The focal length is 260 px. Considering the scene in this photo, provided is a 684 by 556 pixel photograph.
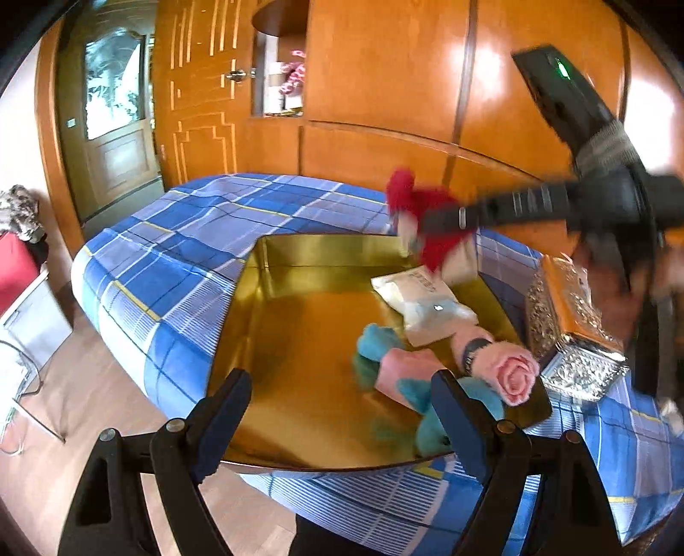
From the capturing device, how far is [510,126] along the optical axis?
0.373m

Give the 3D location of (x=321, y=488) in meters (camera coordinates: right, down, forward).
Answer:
(-0.015, 0.151, 0.169)

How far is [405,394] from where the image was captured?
0.178m

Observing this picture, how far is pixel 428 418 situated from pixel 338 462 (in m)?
0.079

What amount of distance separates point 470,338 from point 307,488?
19.7cm

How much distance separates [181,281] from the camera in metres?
0.319

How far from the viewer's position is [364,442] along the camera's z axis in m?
0.194

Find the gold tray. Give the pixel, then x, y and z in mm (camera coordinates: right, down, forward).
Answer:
(299,342), at (-41, 46, 267)

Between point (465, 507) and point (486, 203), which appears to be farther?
point (465, 507)

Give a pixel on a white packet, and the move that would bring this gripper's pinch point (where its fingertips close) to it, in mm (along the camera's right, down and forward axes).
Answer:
[428,308], offset (92, -24, 131)

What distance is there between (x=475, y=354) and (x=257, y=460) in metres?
0.196

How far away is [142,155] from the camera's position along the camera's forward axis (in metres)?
2.175

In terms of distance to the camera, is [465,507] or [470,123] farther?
[470,123]

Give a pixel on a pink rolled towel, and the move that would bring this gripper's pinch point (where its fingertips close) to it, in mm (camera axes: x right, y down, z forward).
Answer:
(513, 377), offset (127, 23, 25)

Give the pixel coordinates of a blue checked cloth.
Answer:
(193,240)

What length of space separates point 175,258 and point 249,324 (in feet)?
0.659

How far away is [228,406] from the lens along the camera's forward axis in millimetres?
86

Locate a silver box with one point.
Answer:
[573,342]

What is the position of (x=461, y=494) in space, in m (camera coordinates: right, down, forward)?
(0.100, 0.161, 0.154)

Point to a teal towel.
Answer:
(376, 342)

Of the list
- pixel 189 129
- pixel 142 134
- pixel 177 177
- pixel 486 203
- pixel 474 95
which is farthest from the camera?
pixel 142 134

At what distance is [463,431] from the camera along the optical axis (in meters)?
0.074

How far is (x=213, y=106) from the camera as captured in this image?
38.37 inches
